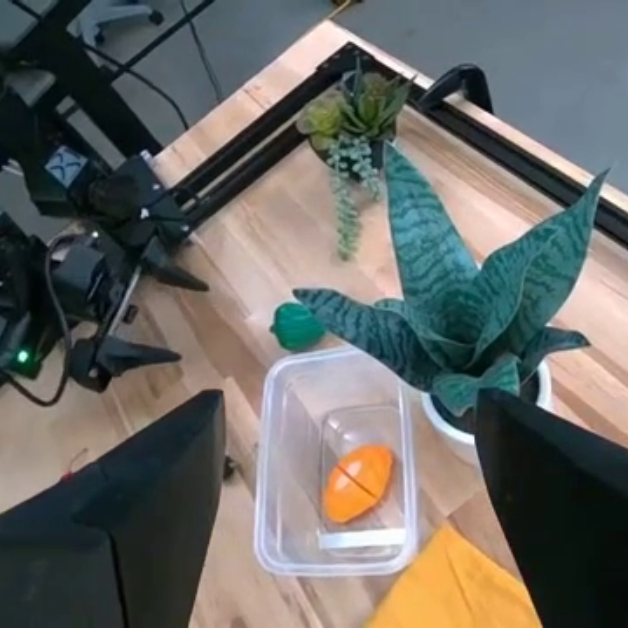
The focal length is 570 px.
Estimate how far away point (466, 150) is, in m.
0.624
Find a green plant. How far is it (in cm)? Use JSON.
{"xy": [499, 341], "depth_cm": 35.6}
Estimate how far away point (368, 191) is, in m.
0.647
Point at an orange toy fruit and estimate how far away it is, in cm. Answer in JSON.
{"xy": [356, 485], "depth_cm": 46.8}
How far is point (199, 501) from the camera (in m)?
0.087
